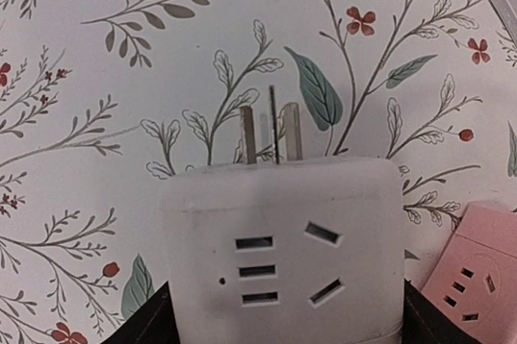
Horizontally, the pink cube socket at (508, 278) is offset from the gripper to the right.
